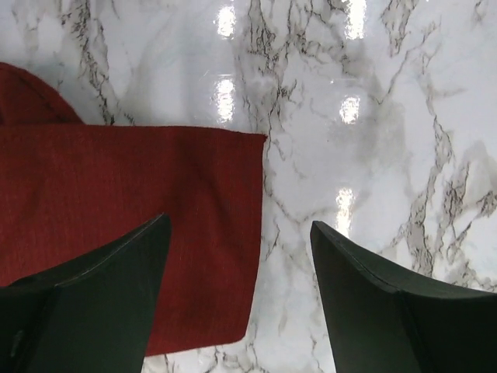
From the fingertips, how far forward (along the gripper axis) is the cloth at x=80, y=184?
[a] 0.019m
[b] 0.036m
[b] 0.036m
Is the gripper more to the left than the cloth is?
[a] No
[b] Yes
[a] No
